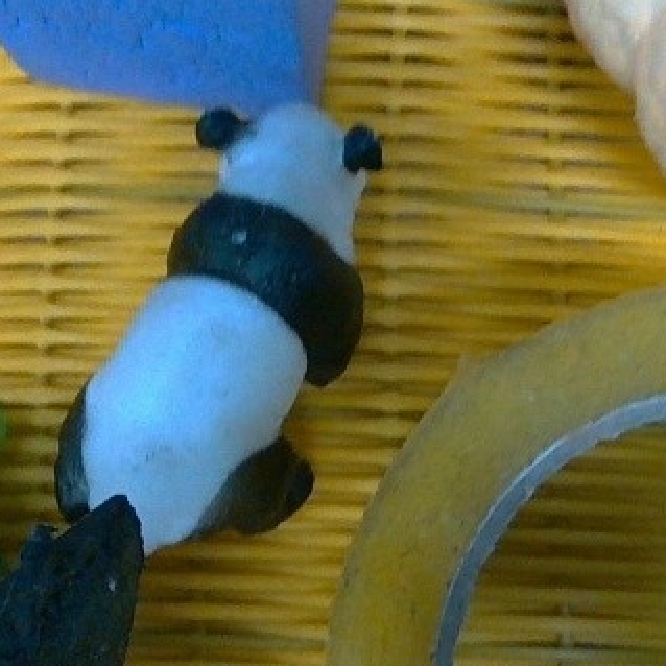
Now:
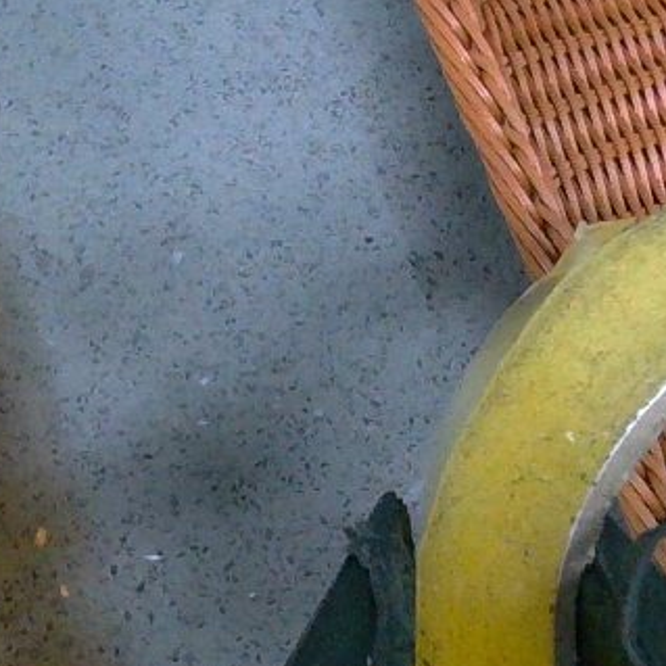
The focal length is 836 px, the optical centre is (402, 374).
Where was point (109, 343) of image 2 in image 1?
out of view
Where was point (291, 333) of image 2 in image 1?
out of view
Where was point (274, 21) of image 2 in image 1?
out of view
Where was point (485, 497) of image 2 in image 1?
moved
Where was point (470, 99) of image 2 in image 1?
out of view
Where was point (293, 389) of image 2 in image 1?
out of view
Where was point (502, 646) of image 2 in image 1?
moved
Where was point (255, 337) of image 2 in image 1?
out of view
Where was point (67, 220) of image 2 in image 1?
out of view
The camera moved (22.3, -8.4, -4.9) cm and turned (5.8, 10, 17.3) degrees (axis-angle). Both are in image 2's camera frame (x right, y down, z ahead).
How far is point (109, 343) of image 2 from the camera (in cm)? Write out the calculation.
In image 1: out of view, so can't triangulate
Estimated depth ~ 26.5 cm
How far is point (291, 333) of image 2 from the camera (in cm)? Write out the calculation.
In image 1: out of view, so can't triangulate
Estimated depth ~ 27.2 cm
